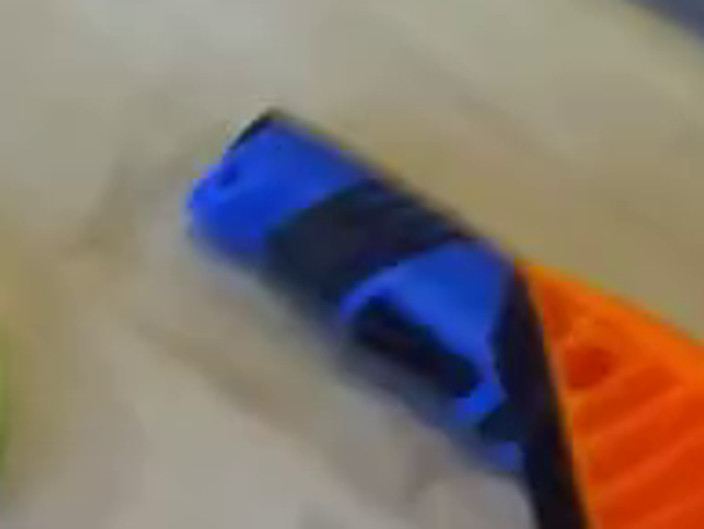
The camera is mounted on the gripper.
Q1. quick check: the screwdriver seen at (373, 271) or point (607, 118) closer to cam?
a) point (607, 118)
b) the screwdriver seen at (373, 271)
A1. b

